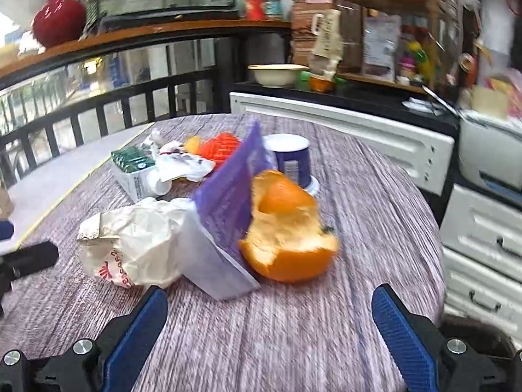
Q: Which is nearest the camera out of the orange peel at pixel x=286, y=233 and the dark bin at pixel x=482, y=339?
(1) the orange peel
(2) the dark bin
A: 1
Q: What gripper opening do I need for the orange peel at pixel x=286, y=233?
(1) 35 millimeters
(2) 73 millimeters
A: 2
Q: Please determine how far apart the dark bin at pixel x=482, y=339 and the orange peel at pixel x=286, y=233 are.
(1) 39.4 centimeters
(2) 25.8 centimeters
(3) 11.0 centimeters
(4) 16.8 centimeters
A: 1
